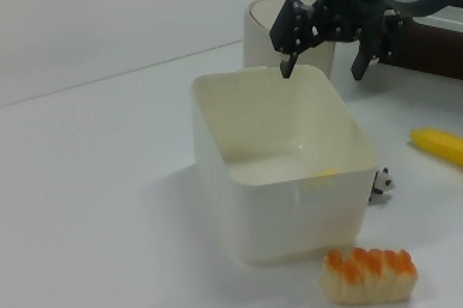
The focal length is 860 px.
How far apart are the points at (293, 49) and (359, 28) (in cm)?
7.7
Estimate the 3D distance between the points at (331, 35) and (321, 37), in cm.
1.1
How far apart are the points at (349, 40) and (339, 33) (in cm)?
2.9
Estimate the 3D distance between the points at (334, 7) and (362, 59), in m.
0.118
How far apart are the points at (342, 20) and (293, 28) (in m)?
0.055
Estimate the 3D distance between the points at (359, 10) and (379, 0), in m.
0.023
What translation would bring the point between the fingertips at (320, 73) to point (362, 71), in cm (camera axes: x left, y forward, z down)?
-4.9, -0.1, -0.3
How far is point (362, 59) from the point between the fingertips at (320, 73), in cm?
5.2
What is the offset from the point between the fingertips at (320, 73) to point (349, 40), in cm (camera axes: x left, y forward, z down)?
-3.2, -4.7, -3.6
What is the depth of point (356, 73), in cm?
101.6
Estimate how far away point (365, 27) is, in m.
0.951
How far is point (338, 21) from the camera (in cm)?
93.2
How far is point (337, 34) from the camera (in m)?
0.937
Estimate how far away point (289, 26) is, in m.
0.920
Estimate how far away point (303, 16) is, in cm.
92.5
